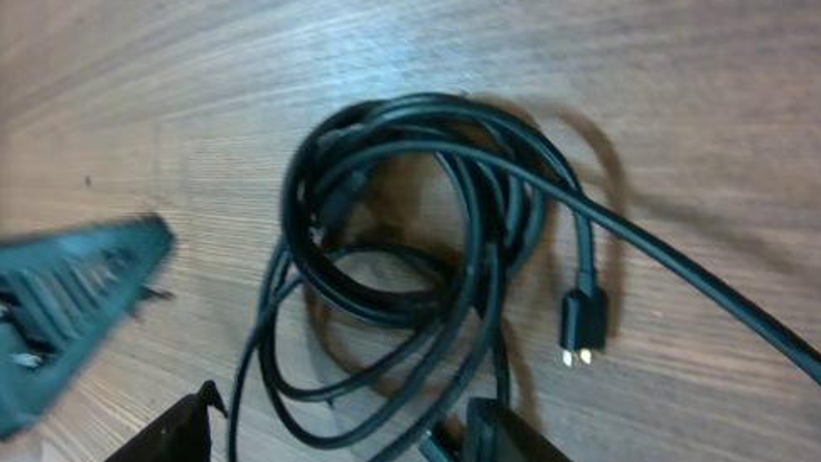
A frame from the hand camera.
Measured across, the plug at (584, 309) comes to 0.015 m.
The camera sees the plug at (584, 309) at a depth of 0.186 m.
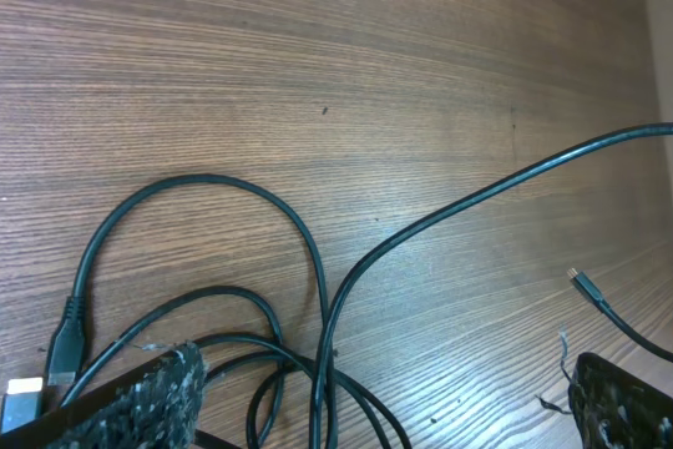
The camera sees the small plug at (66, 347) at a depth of 0.204 m.
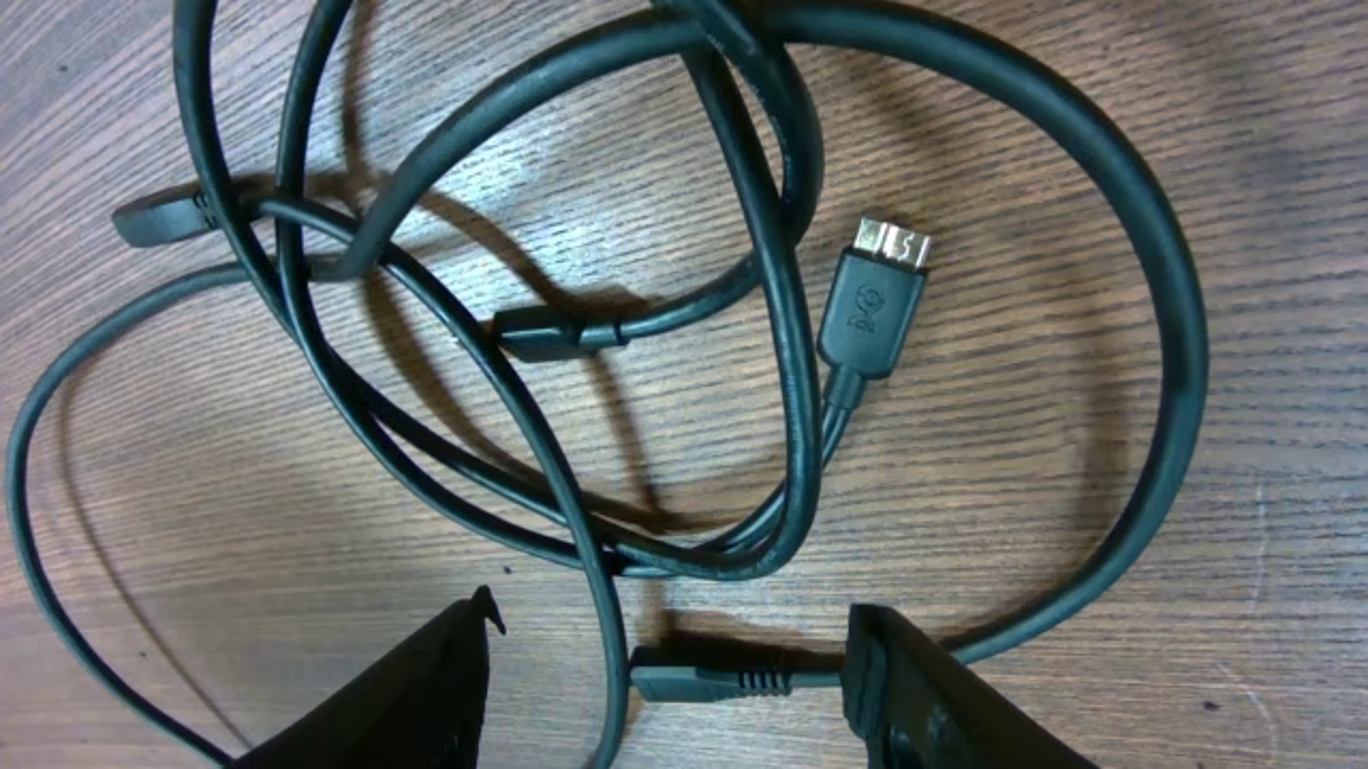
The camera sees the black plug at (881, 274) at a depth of 0.118 m.
